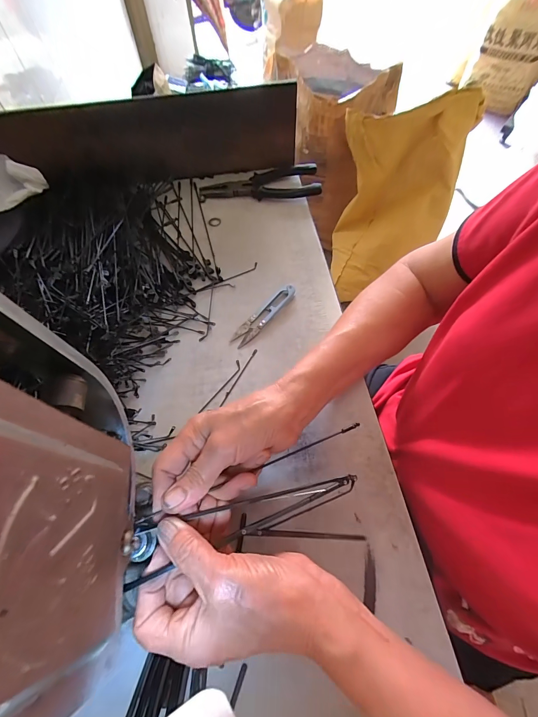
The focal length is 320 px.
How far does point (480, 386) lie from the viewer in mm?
229

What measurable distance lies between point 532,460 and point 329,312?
0.237 meters

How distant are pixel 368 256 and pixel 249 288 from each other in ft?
2.747

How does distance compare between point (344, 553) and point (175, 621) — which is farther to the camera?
point (344, 553)

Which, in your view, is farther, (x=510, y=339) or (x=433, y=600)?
(x=433, y=600)

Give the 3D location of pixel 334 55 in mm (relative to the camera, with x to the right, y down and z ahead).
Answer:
(210, -985, 989)

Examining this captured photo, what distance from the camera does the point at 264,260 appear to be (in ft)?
1.405

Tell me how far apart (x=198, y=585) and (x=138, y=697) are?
0.117m

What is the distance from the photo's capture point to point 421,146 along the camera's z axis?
83.1 cm

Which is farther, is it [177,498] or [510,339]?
[177,498]

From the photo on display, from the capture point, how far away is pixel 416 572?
26.9 centimetres

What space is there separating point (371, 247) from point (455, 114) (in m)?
0.399

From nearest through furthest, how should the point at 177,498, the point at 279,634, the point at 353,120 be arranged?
the point at 279,634, the point at 177,498, the point at 353,120

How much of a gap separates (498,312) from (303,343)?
0.628 ft

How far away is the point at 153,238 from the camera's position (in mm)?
441

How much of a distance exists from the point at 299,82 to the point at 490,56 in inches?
76.92

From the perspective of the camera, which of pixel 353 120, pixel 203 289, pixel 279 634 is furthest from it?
pixel 353 120

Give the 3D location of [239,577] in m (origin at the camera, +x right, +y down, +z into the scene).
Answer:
(-0.018, 0.131, 0.200)

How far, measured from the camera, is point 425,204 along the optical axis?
947 millimetres

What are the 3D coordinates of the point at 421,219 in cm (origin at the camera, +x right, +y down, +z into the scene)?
(47.7, -43.6, 98.3)

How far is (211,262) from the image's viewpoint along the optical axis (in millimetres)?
417

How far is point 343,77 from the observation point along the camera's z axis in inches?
40.85

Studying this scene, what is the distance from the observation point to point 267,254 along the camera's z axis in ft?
1.421
